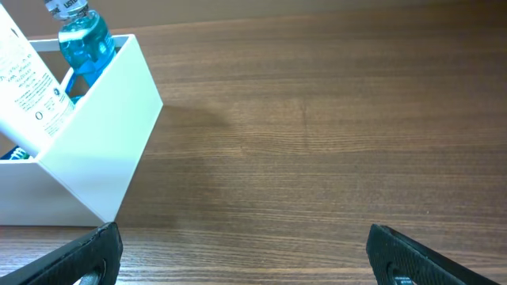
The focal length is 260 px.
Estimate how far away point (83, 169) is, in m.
0.209
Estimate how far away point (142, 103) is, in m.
0.306
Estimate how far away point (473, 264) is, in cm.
19.9
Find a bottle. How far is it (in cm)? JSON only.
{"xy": [87, 42], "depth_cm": 22.8}
